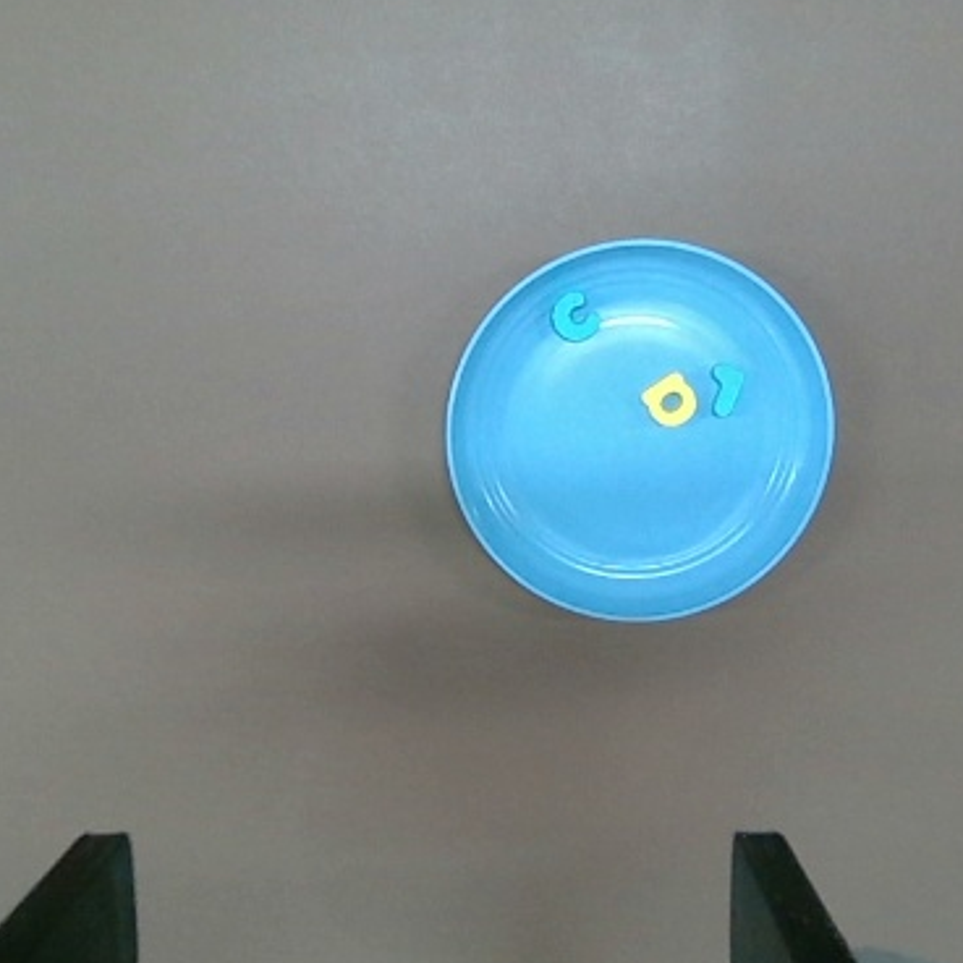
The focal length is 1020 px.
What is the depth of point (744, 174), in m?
0.513
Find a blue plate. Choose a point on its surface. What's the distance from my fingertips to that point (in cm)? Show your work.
Where the fingertips would meet: pixel (436, 855), depth ≈ 16.4 cm
Blue plate: pixel (639, 414), depth ≈ 53.3 cm
Ahead = object depth - fingertip depth = 53.3 - 16.4 = 36.9 cm
Right of the fingertips ≈ 8.3 cm
Down from the fingertips ≈ -9.2 cm
Straight-line distance = sqrt(ahead^2 + right^2 + down^2) = sqrt(36.9^2 + 8.3^2 + (-9.2)^2) = 38.9 cm
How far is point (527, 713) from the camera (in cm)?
57.1
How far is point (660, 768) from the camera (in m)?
0.576
